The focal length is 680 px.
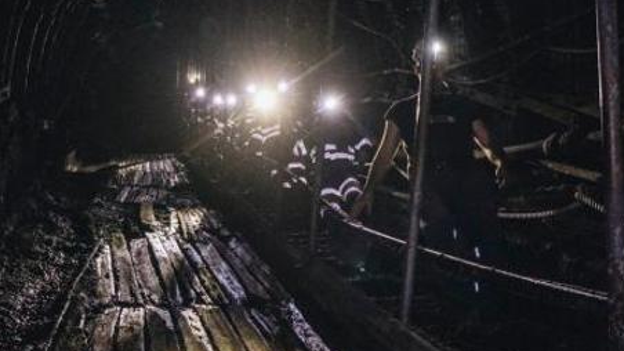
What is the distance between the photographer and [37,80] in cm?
1174

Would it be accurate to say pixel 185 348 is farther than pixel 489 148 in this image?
No

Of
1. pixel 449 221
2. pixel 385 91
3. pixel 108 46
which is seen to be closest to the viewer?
pixel 449 221

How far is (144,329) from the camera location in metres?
5.56

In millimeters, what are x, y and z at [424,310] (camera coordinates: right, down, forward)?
(1102, 1317, 6610)

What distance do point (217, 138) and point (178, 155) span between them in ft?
14.9

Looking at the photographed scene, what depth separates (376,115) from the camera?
12705 mm

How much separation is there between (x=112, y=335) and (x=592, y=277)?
14.5 ft

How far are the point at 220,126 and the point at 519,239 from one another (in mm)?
18993

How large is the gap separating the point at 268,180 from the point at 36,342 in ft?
27.7

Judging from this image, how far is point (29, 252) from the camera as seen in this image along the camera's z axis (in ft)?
26.8

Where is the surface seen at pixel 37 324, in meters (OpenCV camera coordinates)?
(-2.33, 1.26, 5.78)

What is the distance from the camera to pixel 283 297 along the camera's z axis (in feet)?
22.5

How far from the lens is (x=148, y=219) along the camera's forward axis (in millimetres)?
11499

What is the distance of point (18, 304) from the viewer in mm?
6174

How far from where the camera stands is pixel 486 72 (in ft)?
40.7

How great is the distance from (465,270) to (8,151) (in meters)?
5.99

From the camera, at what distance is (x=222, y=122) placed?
25.7 meters

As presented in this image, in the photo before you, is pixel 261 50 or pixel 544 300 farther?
pixel 261 50

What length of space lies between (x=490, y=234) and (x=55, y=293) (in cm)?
434

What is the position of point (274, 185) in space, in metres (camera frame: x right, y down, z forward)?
(-0.73, 0.20, 13.16)

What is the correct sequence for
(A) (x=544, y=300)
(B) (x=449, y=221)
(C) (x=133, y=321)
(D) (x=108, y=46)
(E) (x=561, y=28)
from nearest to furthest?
1. (A) (x=544, y=300)
2. (C) (x=133, y=321)
3. (B) (x=449, y=221)
4. (E) (x=561, y=28)
5. (D) (x=108, y=46)
